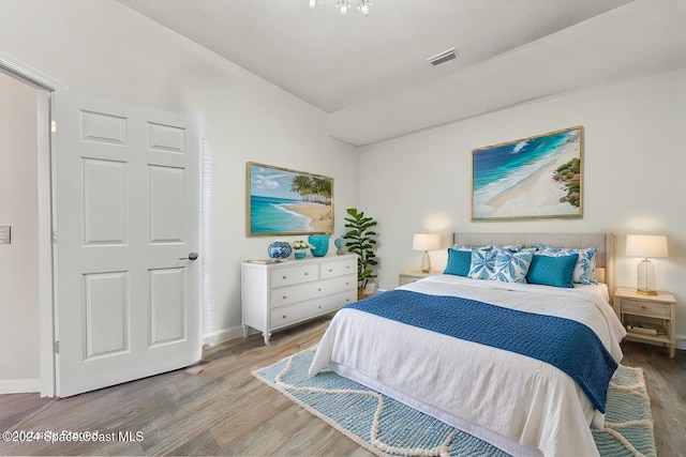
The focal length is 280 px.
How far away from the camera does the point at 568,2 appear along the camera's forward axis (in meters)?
2.12

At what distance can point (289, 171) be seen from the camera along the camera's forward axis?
366 cm

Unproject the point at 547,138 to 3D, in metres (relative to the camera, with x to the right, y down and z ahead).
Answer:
(2.36, -1.04, 3.19)

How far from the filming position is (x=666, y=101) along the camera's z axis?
8.66 feet

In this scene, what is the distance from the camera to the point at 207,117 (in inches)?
112

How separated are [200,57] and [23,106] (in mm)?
1444

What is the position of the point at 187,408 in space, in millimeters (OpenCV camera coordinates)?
(-1018, 1176, 1803)

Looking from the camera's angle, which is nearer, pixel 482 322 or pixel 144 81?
pixel 482 322

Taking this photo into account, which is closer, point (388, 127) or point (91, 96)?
point (91, 96)

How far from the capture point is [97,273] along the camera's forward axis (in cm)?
201

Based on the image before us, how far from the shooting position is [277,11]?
2.26 m

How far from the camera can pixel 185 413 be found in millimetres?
1751

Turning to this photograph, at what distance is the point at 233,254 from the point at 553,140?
3846 mm

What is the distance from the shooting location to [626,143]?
2805 mm

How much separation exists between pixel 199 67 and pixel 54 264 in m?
2.12

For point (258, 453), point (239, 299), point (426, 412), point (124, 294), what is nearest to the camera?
point (258, 453)

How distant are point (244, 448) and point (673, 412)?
2.59 metres

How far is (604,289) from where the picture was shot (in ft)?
8.43

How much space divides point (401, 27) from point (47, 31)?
2.65 m

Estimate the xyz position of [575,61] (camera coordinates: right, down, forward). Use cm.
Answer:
(211, -152, 251)

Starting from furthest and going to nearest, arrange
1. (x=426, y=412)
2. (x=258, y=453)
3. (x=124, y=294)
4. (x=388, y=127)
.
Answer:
(x=388, y=127) > (x=124, y=294) > (x=426, y=412) > (x=258, y=453)

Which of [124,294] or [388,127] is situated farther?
[388,127]

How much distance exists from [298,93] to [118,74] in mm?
1950
